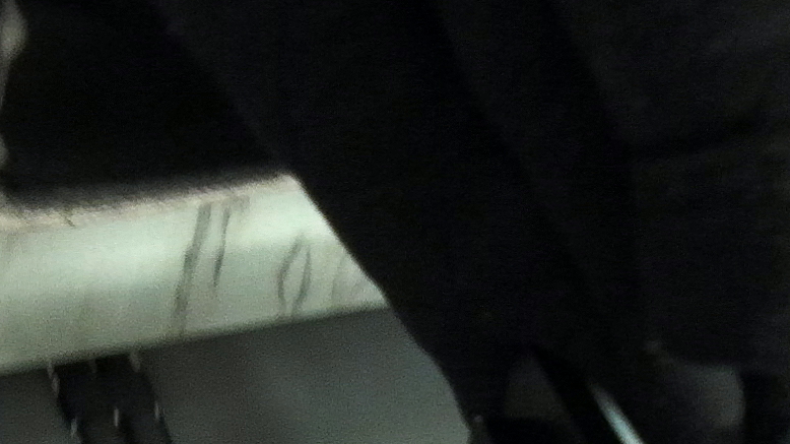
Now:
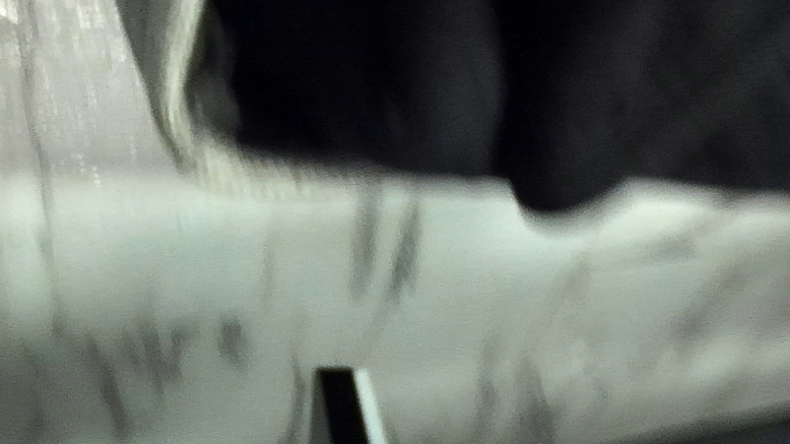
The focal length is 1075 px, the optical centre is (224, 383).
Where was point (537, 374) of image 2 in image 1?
hidden
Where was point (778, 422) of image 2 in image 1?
hidden
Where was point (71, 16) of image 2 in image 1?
out of view
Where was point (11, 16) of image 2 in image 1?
out of view
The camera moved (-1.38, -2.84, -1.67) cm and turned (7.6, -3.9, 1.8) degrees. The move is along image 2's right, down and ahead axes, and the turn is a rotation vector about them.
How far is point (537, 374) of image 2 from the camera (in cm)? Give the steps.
Same point in image 1: hidden, so can't triangulate
Estimated depth ≈ 60.2 cm
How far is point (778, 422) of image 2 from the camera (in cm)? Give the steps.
Same point in image 1: hidden, so can't triangulate
Estimated depth ≈ 79.6 cm
